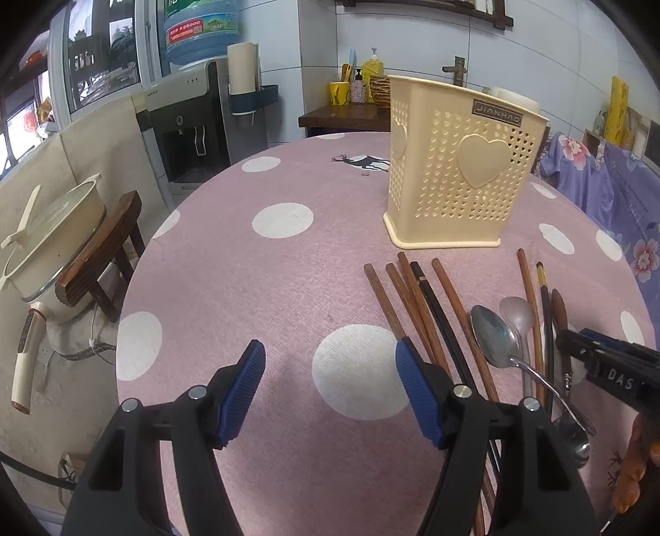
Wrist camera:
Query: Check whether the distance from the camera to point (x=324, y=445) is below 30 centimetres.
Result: yep
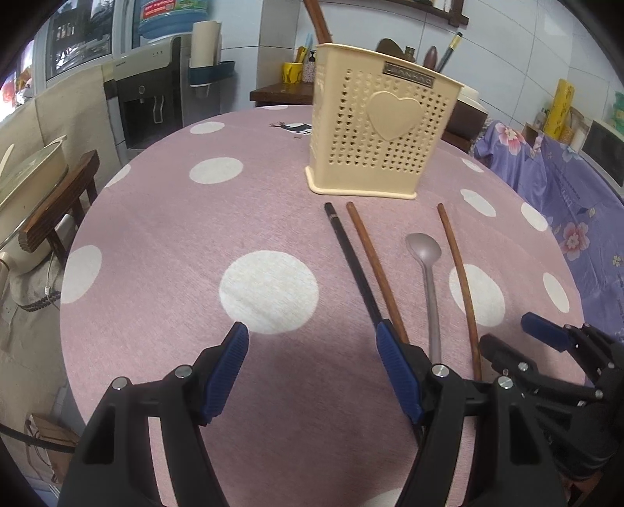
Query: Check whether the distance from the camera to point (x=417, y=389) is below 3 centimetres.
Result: nope
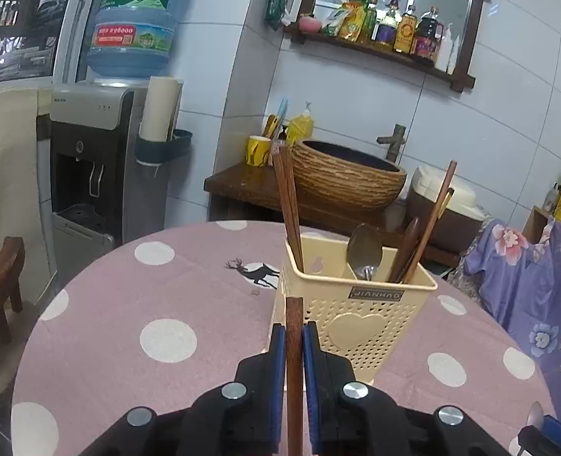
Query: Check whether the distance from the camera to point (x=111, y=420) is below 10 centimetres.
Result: nope
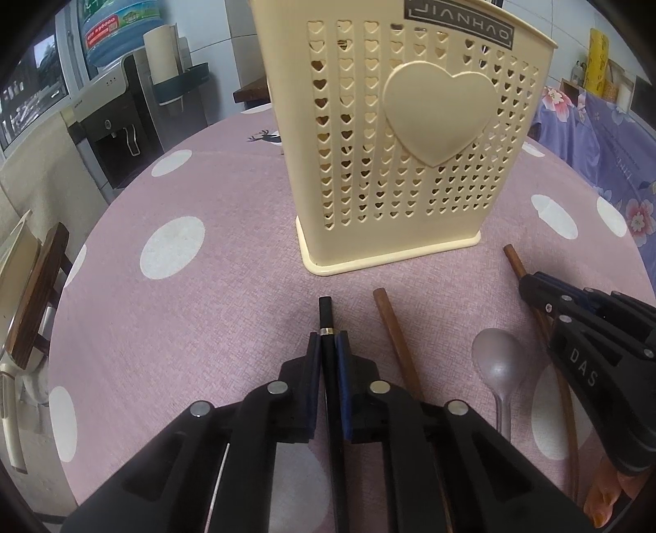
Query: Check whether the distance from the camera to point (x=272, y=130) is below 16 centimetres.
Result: nope
